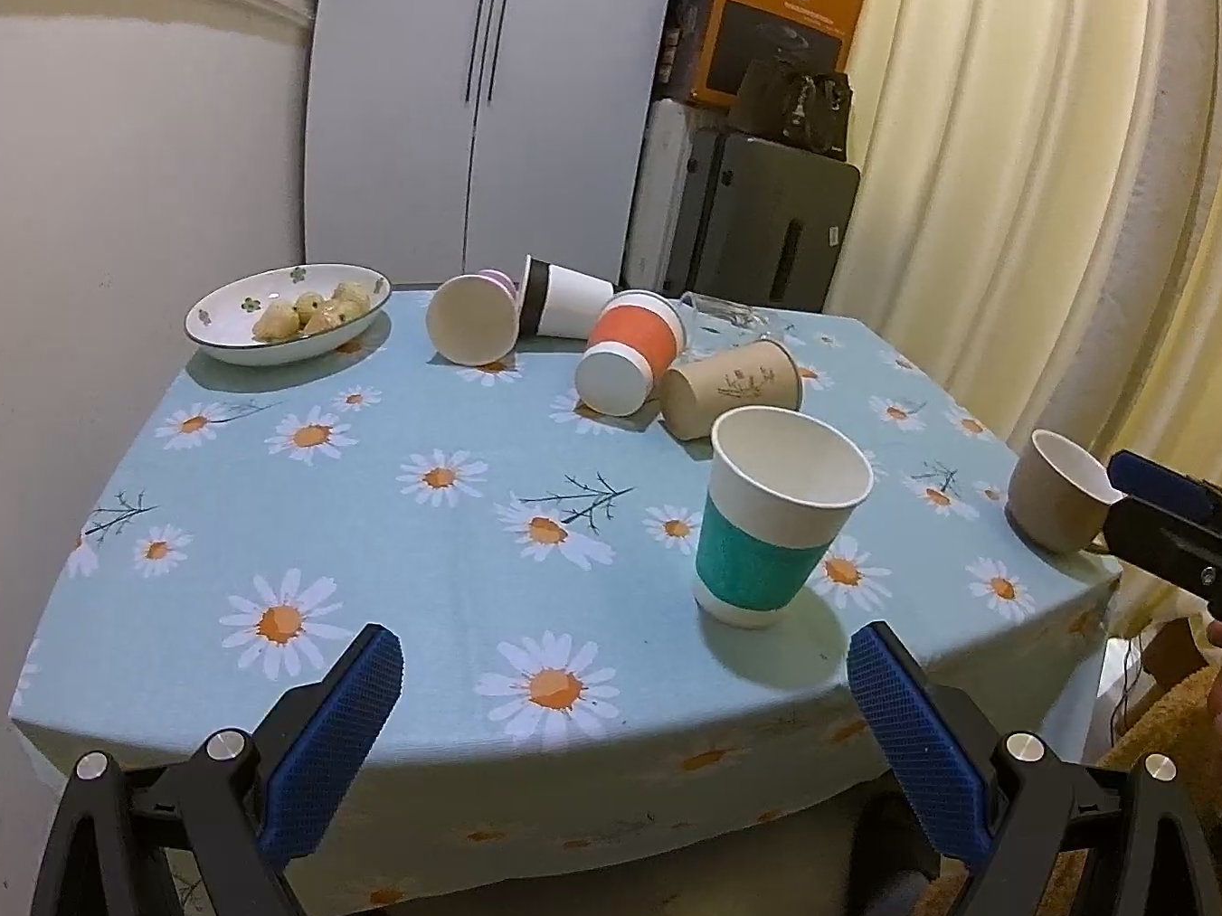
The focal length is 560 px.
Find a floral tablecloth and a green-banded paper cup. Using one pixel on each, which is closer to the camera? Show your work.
Floral tablecloth: pixel (410, 522), depth ~ 29.0 cm
Green-banded paper cup: pixel (772, 517), depth ~ 22.0 cm
Compare the depths: 22.0 < 29.0
Answer: green-banded paper cup
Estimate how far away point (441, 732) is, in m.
0.199
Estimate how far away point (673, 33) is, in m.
1.252
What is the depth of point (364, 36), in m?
1.042
